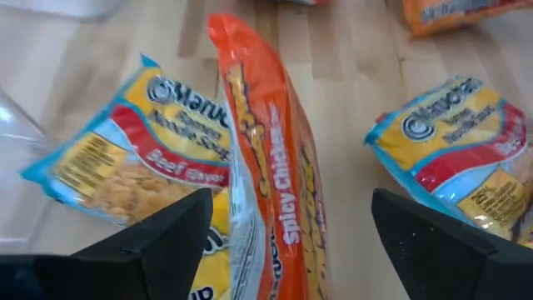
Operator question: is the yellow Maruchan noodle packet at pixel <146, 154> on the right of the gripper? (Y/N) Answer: N
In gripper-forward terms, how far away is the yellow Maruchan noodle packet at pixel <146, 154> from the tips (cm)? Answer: 7.7 cm
